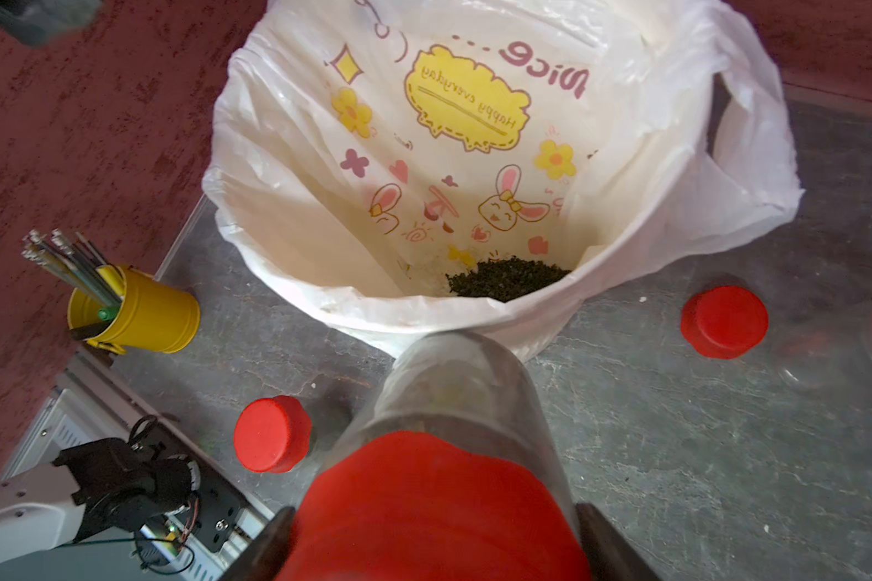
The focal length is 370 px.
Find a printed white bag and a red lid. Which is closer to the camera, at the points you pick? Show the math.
Printed white bag: pixel (435, 135), depth ≈ 32.9 cm
Red lid: pixel (726, 315), depth ≈ 37.7 cm
Compare the depths: 32.9 < 37.7
Closer to the camera: printed white bag
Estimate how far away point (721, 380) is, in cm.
39.1
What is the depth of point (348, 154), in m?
0.30
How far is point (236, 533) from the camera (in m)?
0.48
